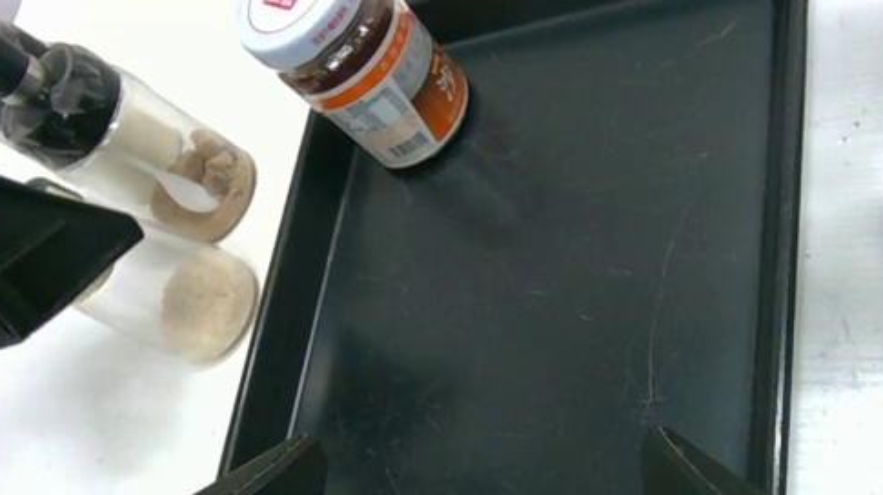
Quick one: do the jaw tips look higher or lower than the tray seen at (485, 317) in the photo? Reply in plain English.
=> The jaw tips are lower in the photo.
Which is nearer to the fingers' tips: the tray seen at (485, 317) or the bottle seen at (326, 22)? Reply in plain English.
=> The closer one is the tray.
